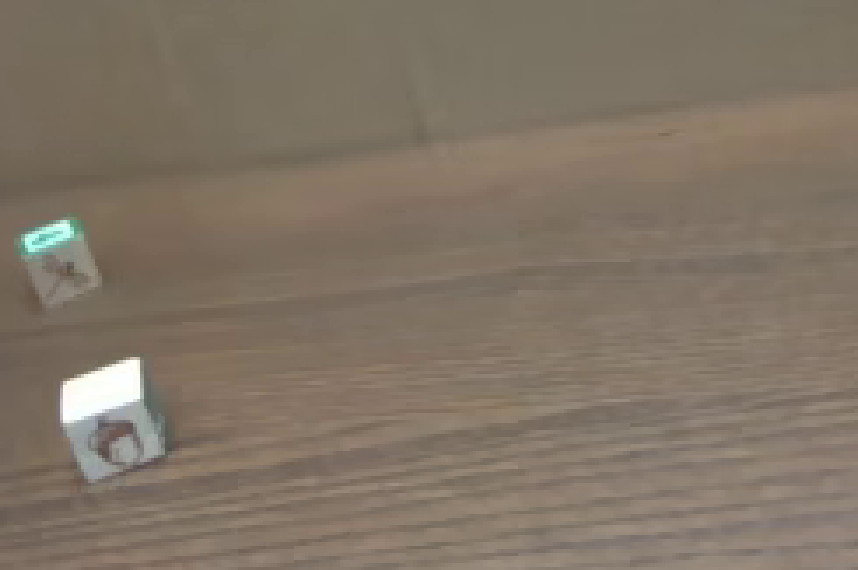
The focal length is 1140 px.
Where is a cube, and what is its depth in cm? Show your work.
Location: (110, 403)
Endpoints: (95, 370), (130, 465)
Size in the image = √((130 - 95)² + (465 - 370)²) = 101 px
True size ≈ 3.8 cm
Depth = focal length · true size / size in the image = 1140 · 3.8 / 101 = 42.9 cm
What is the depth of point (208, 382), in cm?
47.0
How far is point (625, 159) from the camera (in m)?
0.585
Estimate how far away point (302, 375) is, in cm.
46.1
